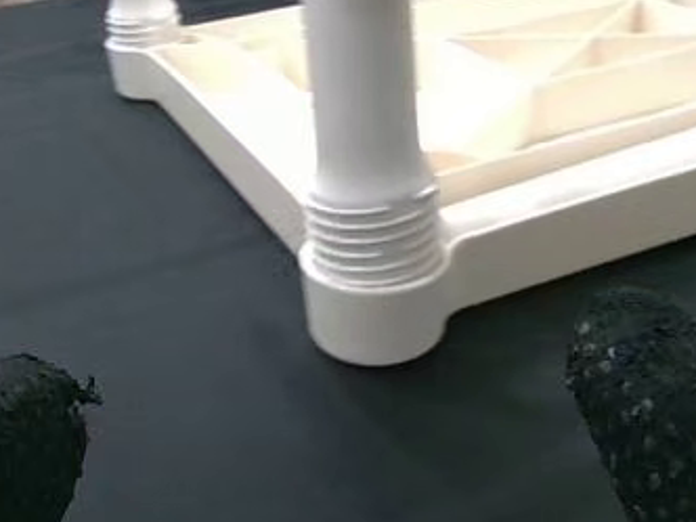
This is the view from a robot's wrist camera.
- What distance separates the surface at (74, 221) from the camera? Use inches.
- 16.9in
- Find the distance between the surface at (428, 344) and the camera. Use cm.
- 31.9cm
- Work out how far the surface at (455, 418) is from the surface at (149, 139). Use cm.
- 29.9cm
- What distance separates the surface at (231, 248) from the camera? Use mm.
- 401mm
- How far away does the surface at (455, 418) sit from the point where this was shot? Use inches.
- 11.7in
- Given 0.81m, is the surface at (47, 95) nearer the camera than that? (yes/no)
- yes
